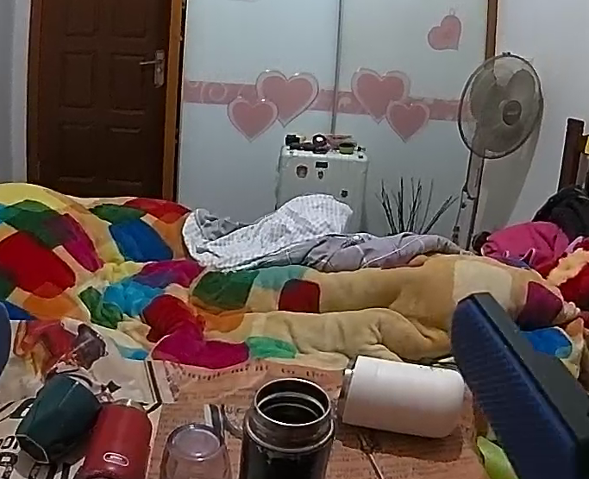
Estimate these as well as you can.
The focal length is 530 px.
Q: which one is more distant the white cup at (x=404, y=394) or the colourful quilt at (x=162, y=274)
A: The colourful quilt
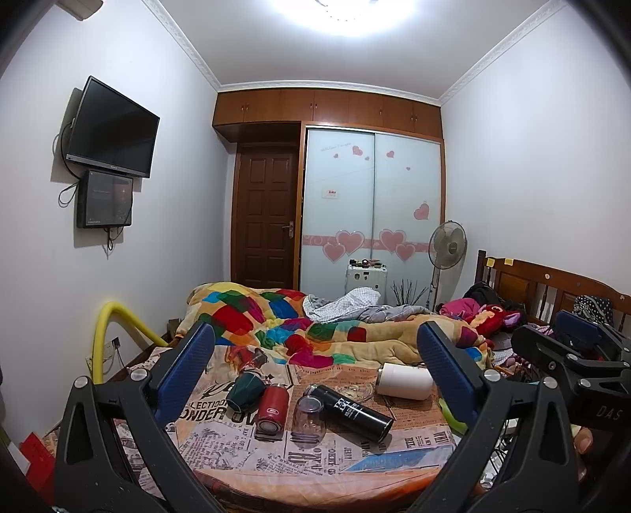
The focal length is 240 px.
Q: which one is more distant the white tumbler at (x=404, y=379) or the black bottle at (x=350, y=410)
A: The white tumbler
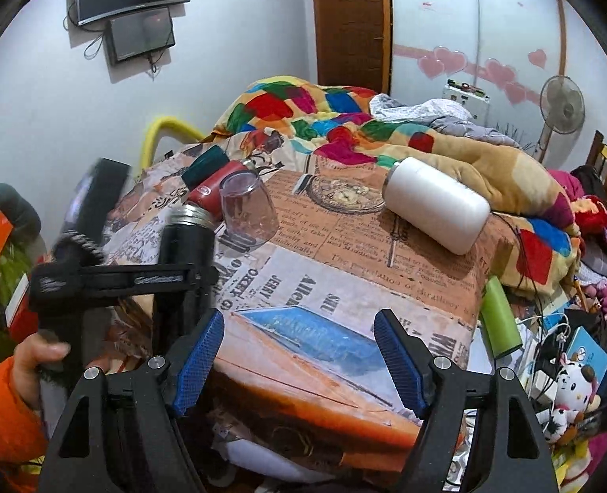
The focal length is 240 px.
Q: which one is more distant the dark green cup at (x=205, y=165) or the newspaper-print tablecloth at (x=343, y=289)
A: The dark green cup
